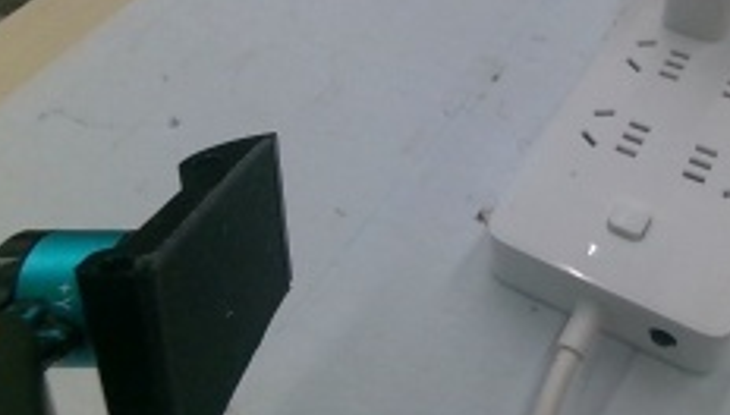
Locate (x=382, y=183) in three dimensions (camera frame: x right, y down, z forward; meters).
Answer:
(0.008, -0.010, 0.286)

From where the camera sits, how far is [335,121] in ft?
1.027

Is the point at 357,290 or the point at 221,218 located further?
the point at 357,290

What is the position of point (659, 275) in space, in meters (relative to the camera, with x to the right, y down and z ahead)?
(0.092, 0.021, 0.202)

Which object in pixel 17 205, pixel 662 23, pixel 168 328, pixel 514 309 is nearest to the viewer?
pixel 168 328

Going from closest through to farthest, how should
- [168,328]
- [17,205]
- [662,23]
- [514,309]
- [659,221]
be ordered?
1. [168,328]
2. [659,221]
3. [514,309]
4. [662,23]
5. [17,205]

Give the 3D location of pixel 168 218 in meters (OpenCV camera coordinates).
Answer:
(-0.022, 0.001, 0.083)

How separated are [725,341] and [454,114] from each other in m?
0.153

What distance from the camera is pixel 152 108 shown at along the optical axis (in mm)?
340

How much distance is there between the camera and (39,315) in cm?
8.3

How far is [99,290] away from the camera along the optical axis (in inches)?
2.92

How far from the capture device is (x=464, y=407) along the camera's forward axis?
223 mm

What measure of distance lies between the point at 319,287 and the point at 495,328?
68 mm

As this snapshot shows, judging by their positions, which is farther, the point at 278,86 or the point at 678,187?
the point at 278,86

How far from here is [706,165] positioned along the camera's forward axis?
0.734 ft

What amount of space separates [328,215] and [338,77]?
0.082 metres

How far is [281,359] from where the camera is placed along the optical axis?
24.8 centimetres

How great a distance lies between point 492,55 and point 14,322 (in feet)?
0.915

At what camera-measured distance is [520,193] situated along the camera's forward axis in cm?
23.2

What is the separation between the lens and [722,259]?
0.659 feet

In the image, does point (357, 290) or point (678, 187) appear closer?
point (678, 187)

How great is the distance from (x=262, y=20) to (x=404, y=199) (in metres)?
0.148

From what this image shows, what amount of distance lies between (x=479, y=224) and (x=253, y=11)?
0.189 meters
